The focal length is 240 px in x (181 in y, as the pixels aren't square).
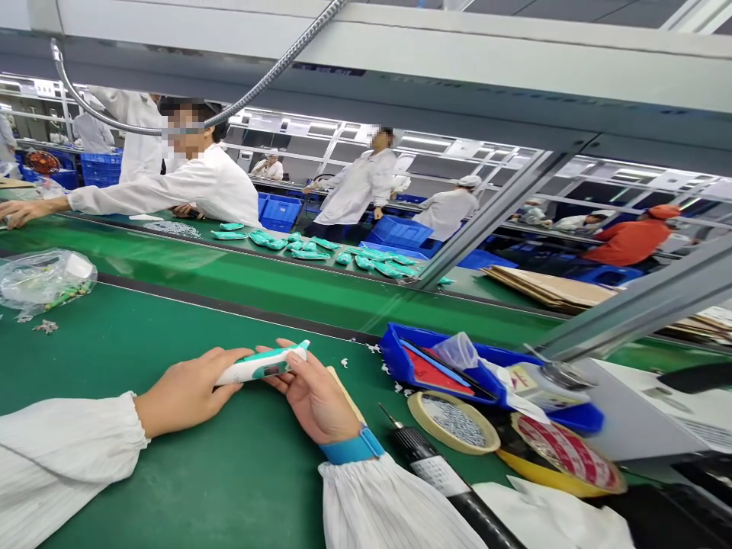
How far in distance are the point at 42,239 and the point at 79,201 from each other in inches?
7.02

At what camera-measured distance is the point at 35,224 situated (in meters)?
0.33

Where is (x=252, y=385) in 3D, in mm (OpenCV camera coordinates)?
(-119, 182, 275)

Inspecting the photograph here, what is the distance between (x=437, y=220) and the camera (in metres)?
3.93

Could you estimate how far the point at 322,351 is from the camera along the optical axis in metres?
0.42

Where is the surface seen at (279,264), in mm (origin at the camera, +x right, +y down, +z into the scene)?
(-284, -48, 923)

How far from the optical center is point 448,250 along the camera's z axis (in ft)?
2.74

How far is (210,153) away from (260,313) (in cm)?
82.2

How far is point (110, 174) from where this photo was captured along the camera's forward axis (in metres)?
1.78

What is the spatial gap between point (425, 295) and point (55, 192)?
1316mm

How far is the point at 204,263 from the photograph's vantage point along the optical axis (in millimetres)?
913

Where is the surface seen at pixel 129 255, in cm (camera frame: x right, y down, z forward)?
(-74.5, -9.0, 58.6)

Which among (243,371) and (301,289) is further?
(301,289)

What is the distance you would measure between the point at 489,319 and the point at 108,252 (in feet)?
3.84

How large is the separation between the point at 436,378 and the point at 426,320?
475 millimetres

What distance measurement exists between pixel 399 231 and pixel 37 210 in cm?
346.1

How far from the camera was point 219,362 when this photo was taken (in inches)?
8.61

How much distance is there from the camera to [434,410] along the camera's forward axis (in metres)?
0.42

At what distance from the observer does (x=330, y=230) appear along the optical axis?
263.6cm
